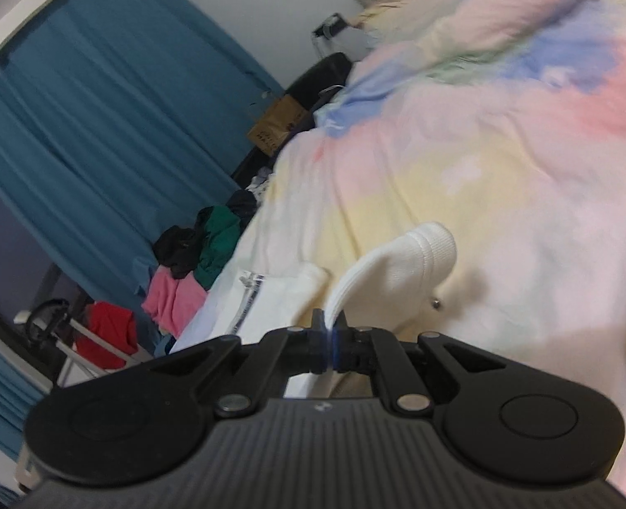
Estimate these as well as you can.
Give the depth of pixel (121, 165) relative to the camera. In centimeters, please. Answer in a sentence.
The distance from the camera to pixel (121, 165) is 133 centimeters.

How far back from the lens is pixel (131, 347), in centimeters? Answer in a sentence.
From the lens, pixel (131, 347) is about 120 centimeters away.

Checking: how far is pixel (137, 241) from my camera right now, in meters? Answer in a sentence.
The distance between the lens and pixel (137, 241) is 1.43 meters.

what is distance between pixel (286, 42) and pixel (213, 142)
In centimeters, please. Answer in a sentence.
A string stretched from pixel (286, 42) to pixel (213, 142) would measure 66 centimeters.

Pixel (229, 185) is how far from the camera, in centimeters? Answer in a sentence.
From where the picture was taken, pixel (229, 185) is about 156 centimeters away.

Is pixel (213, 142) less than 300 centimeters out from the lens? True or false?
True.

